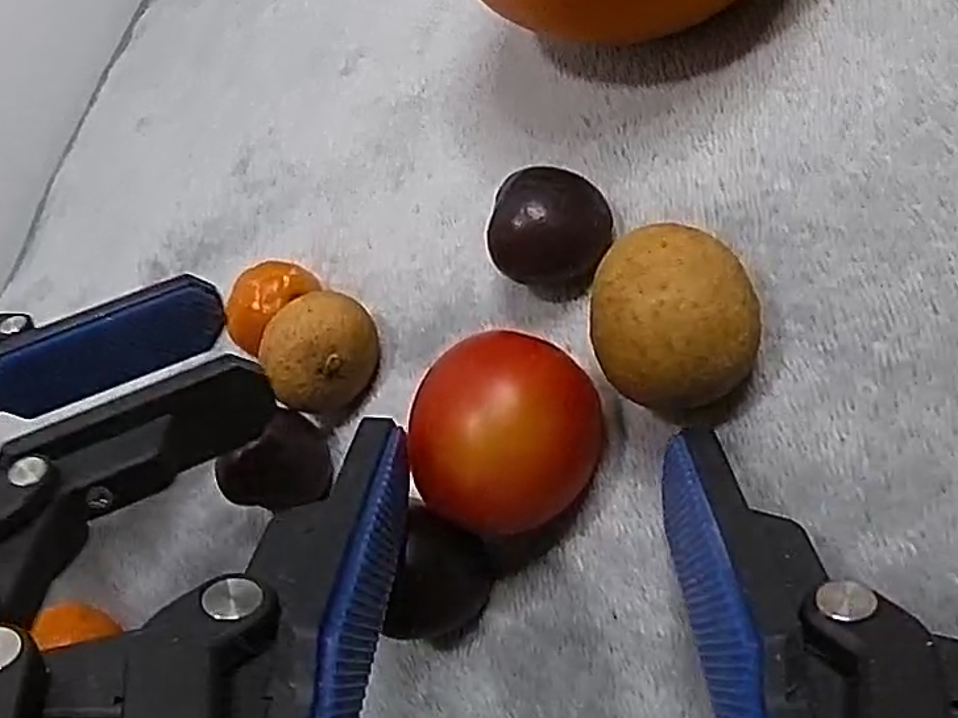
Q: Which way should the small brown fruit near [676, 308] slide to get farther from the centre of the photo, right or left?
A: right
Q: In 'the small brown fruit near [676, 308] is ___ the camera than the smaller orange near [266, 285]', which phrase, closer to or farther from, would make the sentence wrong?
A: farther from
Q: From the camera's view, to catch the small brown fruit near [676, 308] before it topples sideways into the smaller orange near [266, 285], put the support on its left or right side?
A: left
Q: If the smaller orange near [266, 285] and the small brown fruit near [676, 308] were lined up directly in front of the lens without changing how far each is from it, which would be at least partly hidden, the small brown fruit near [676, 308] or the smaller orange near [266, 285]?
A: the smaller orange
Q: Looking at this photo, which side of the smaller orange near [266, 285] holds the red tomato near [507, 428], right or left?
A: right
